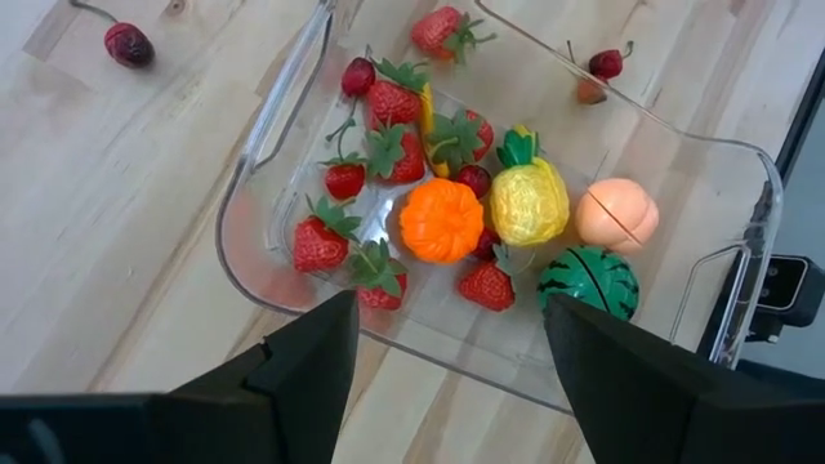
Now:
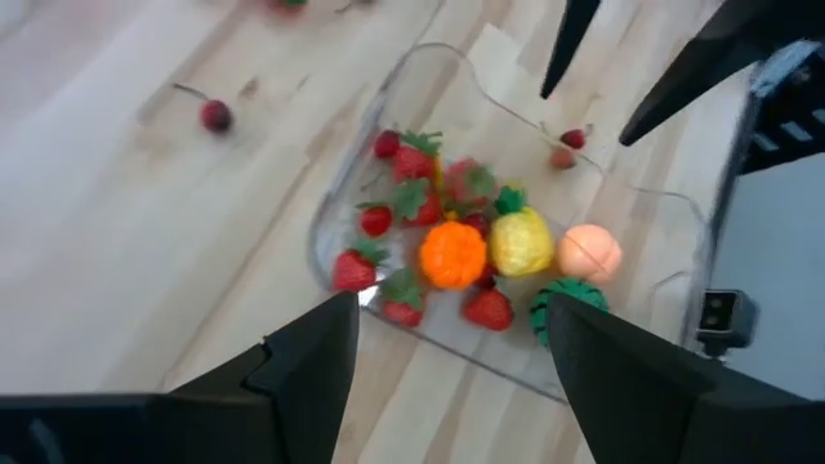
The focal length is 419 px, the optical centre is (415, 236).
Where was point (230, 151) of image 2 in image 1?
[155, 92]
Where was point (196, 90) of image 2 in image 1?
[101, 10]
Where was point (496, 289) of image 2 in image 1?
[496, 262]
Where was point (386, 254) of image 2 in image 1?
[356, 222]
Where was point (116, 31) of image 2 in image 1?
out of view
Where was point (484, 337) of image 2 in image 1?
[479, 317]
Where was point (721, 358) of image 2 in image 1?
[770, 342]
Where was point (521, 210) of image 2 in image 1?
[530, 162]
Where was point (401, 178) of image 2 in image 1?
[375, 123]
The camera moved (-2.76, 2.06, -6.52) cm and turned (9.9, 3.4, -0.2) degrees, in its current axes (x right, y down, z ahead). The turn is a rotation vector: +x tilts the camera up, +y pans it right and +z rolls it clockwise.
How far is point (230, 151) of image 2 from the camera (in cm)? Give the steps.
Match in image 1: (155, 92)
Lens distortion: small
Without the rotation = (155, 92) rotated by (-9.9, -3.4, 0.2) degrees = (132, 164)
Parallax in x = 132 − 230 = -98 px
Pixels from centre = 132 − 415 = -283 px
Depth = (focal length × move right − pixels from centre × move ahead) ÷ parallax = (419 × (-2.76) − (-283) × (-6.52)) ÷ (-98) = (-1156.44 − 1845.16) ÷ (-98) = -3001.6 ÷ (-98) = 30.6 cm
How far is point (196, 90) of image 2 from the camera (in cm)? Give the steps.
Match in image 1: (101, 10)
Lens distortion: small
Without the rotation = (101, 10) rotated by (-9.9, -3.4, 0.2) degrees = (87, 87)
Parallax in x = 87 − 196 = -109 px
Pixels from centre = 87 − 415 = -328 px
Depth = (focal length × move right − pixels from centre × move ahead) ÷ parallax = (419 × (-2.76) − (-328) × (-6.52)) ÷ (-109) = (-1156.44 − 2138.56) ÷ (-109) = -3295 ÷ (-109) = 30.2 cm
